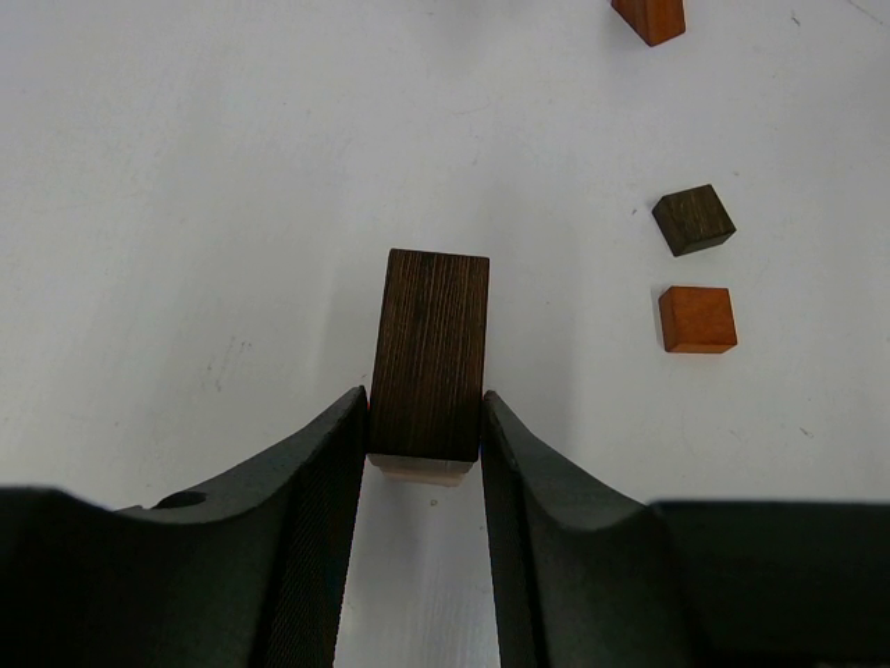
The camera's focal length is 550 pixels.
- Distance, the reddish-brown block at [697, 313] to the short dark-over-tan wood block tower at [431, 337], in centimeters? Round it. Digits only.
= 17
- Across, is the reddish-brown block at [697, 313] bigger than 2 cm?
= Yep
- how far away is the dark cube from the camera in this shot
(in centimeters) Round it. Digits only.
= 28
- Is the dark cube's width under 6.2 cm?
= Yep
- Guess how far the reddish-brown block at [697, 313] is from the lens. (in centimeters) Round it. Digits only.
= 26
